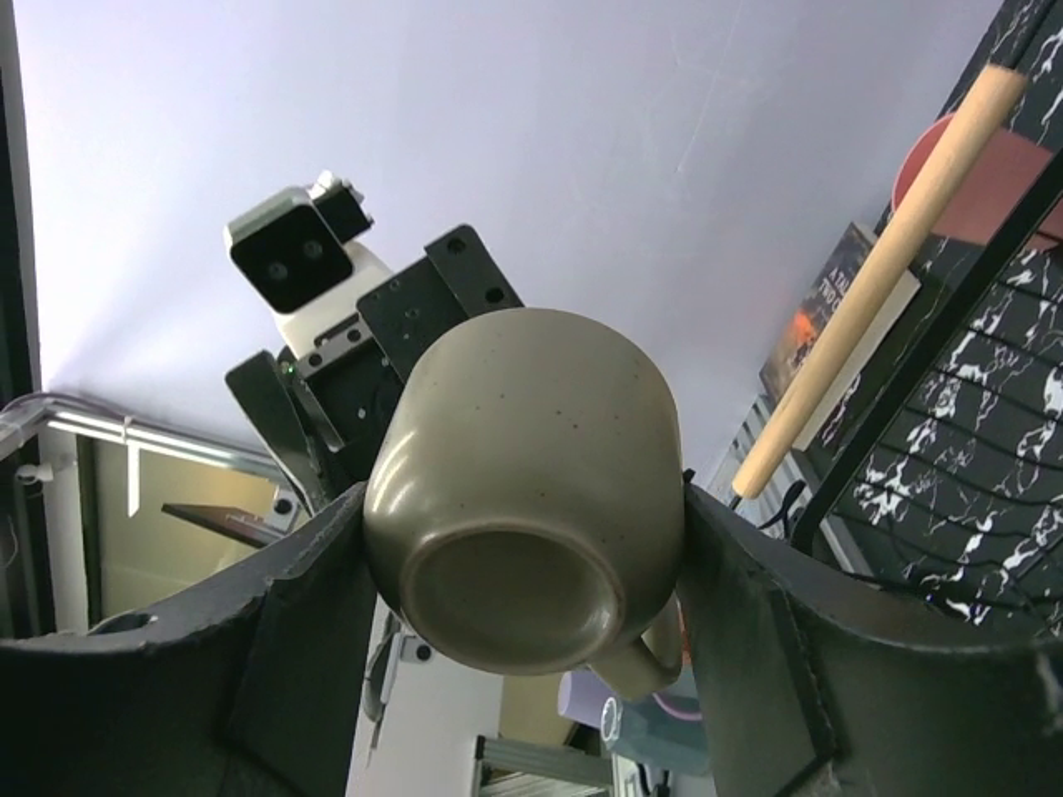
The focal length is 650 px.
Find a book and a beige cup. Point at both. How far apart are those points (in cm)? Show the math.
Book: at (814, 314), depth ≈ 72.9 cm
Beige cup: at (525, 493), depth ≈ 10.6 cm
Gap in the image plane ≈ 33.4 cm
Depth gap = 72.9 - 10.6 = 62.3 cm
Distance = sqrt(gap in the image plane^2 + depth gap^2) = sqrt(33.4^2 + 62.3^2) = 70.7 cm
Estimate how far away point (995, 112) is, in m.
0.274
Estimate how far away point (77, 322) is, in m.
0.847
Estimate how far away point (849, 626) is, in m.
0.065
